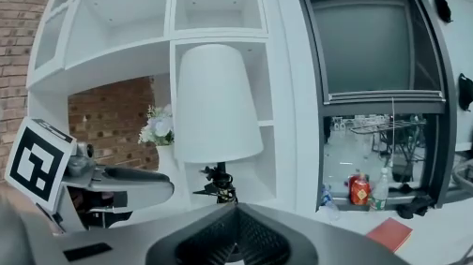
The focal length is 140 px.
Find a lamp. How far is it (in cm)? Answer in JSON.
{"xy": [214, 104], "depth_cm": 18.4}
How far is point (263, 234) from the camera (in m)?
0.07
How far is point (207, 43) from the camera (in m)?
0.34
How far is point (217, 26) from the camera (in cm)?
55.3
